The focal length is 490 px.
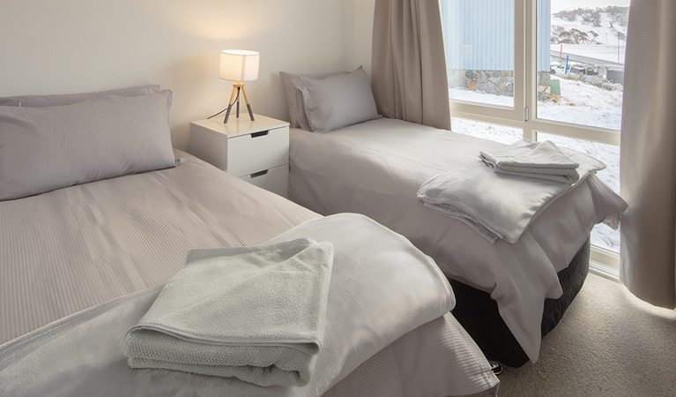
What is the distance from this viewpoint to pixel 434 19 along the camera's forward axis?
9.78 feet

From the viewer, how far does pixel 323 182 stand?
102 inches

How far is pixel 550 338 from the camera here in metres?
2.04

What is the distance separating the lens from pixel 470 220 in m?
1.81

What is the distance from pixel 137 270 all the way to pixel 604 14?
8.00ft

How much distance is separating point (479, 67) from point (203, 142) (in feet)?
5.67

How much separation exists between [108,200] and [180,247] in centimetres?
56

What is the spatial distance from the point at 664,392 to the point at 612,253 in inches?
37.3

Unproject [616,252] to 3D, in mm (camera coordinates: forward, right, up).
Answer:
(2572, 1474, -287)

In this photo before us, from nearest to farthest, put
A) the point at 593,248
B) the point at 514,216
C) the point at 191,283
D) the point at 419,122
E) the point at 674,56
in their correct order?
the point at 191,283, the point at 514,216, the point at 674,56, the point at 593,248, the point at 419,122

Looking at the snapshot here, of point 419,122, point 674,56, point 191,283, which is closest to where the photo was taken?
point 191,283

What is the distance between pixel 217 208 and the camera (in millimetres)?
1836

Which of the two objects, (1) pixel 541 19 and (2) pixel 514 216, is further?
(1) pixel 541 19

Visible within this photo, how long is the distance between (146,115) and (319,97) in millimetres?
1114

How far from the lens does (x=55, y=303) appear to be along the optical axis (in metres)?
1.22

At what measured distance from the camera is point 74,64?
2371 mm

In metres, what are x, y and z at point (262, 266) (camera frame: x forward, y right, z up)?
(1.20, -0.19, -0.17)

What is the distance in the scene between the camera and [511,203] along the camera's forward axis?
1767mm

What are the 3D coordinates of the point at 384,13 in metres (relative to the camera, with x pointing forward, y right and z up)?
(3.26, 0.31, 1.24)

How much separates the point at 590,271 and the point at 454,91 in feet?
4.50

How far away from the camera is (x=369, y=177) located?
233cm

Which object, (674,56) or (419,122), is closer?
(674,56)

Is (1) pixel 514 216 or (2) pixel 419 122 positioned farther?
(2) pixel 419 122
